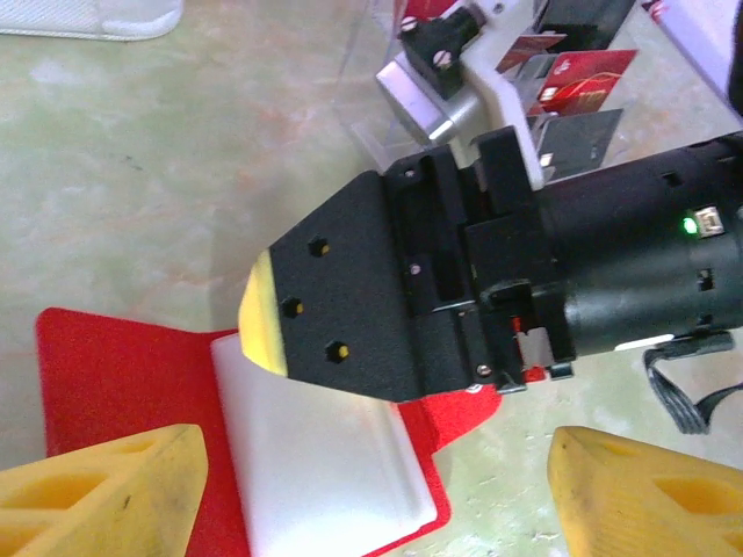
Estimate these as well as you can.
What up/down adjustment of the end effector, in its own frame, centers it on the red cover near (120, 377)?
Down 4.9 centimeters.

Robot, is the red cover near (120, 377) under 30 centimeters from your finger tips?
Yes.

